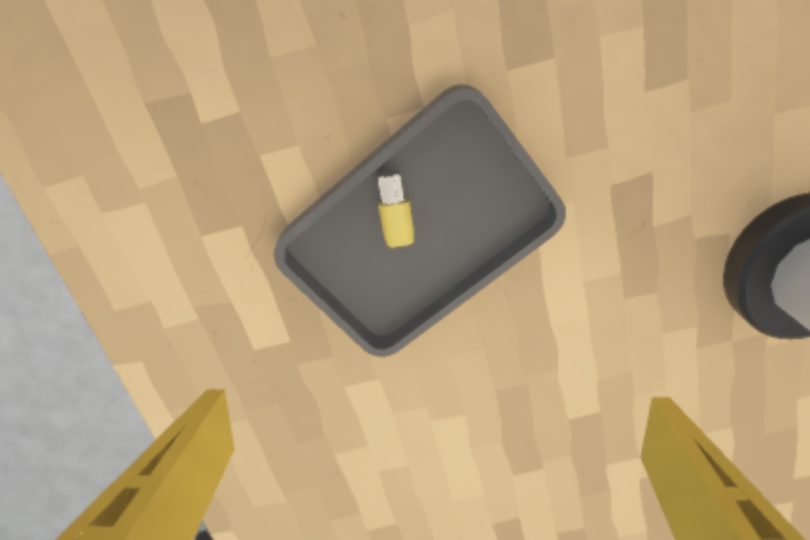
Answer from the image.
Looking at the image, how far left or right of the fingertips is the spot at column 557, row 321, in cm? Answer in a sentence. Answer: The lateral offset of the spot at column 557, row 321 from the gripper fingertips is 7.4 cm right.
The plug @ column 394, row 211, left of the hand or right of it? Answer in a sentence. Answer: With the gripper as reference, the plug @ column 394, row 211 sits to the left.
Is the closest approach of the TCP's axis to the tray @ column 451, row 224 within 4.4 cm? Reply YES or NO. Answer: YES
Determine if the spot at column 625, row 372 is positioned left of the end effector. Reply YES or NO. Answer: NO
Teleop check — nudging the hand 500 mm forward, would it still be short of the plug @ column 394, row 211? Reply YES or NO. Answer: NO
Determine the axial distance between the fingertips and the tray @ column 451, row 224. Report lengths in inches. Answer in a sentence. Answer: Only counting the approach direction, the tray @ column 451, row 224 is forward of the fingertip plane by 8.8 in.
